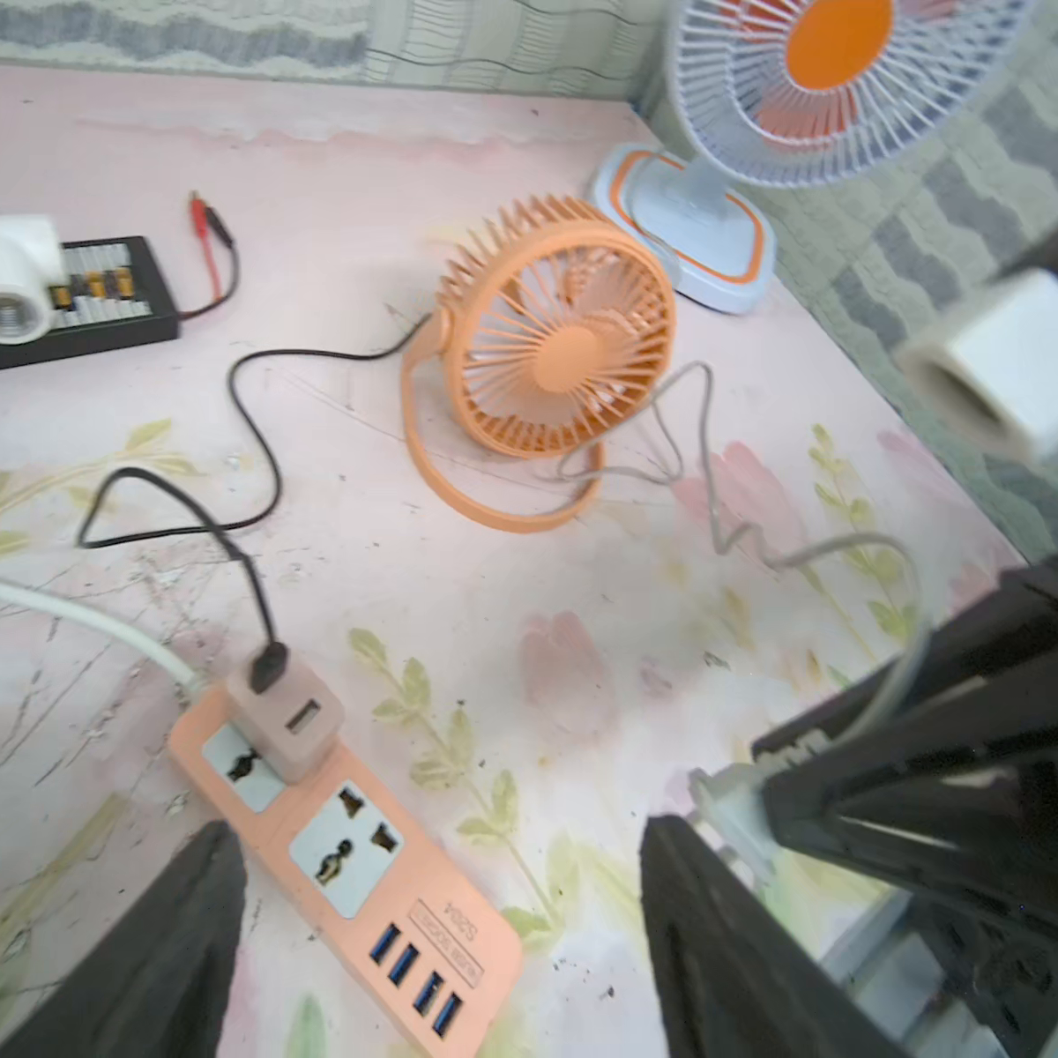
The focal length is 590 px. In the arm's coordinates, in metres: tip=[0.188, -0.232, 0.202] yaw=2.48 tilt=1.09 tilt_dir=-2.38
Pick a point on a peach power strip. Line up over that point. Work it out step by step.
Peach power strip: pixel (374, 883)
Going straight down, the gripper lands at: (329, 910)
Gap right in the image ≈ 0.016 m
Gap up in the image ≈ 0.009 m
Image right, in the arm's axes = (cos(yaw), sin(yaw)) = (cos(2.48), sin(2.48)) = (-0.789, 0.614)
Image up, in the arm's axes = (-sin(yaw), cos(yaw)) = (-0.614, -0.789)
Move = gap right * image right + gap up * image up = 0.016 * (-0.789, 0.614) + 0.009 * (-0.614, -0.789) = (-0.018, 0.003) m
Goal = tip + move = (0.188, -0.232) + (-0.018, 0.003) = (0.170, -0.229) m
Distance to move = sqrt((-0.018)^2 + 0.003^2) = 0.018 m
Lined up before the move (within 0.02 m)? 0.018 < 0.02, so yes
